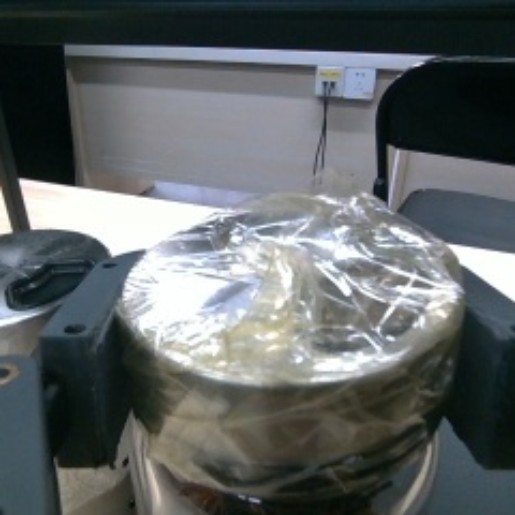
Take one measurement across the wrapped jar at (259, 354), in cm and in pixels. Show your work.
Actual size ≈ 5.2 cm
Edges: (123, 354), (455, 354)
Apparent size = 455 - 123 = 332 px
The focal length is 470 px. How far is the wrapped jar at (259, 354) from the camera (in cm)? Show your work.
Distance from the camera = focal length × actual size / apparent size = 470 × 5.2 / 332 = 7.4 cm
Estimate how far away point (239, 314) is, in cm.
7.2
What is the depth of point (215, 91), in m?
1.588
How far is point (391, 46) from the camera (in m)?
0.199
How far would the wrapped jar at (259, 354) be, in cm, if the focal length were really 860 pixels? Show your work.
Distance from the camera = focal length × actual size / apparent size = 860 × 5.2 / 332 = 13.5 cm
